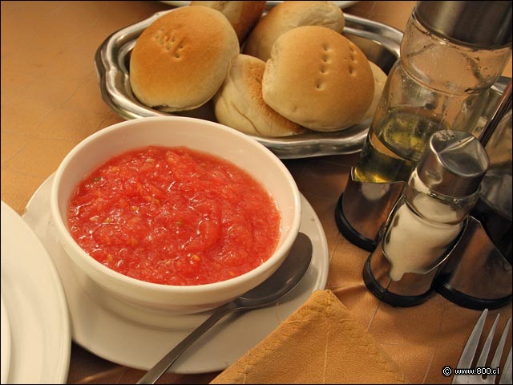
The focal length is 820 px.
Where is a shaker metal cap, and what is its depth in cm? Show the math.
Position in the image: (453, 163)
Endpoints: (418, 174), (486, 154)
Size in the image = √((486 - 418)² + (174 - 154)²) = 71 px
Actual size ≈ 3.7 cm
Distance from the camera = focal length × actual size / size in the image = 820 × 3.7 / 71 = 42.7 cm
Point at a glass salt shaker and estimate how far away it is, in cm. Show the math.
Position in the image: (427, 218)
Endpoints: (385, 301), (469, 133)
Size in the image = √((469 - 385)² + (301 - 133)²) = 188 px
Actual size ≈ 10.3 cm
Distance from the camera = focal length × actual size / size in the image = 820 × 10.3 / 188 = 44.9 cm
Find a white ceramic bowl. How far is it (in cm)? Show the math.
Position in the image: (192, 140)
Endpoints: (50, 200), (298, 210)
Size in the image = √((298 - 50)² + (210 - 200)²) = 248 px
Actual size ≈ 14.2 cm
Distance from the camera = focal length × actual size / size in the image = 820 × 14.2 / 248 = 47.0 cm
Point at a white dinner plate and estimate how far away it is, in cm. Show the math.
Position in the image: (160, 339)
Endpoints: (69, 301), (321, 289)
Size in the image = √((321 - 69)² + (301 - 289)²) = 252 px
Actual size ≈ 13.6 cm
Distance from the camera = focal length × actual size / size in the image = 820 × 13.6 / 252 = 44.3 cm
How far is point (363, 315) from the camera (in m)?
0.492
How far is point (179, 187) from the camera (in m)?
0.480
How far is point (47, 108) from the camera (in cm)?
61.1
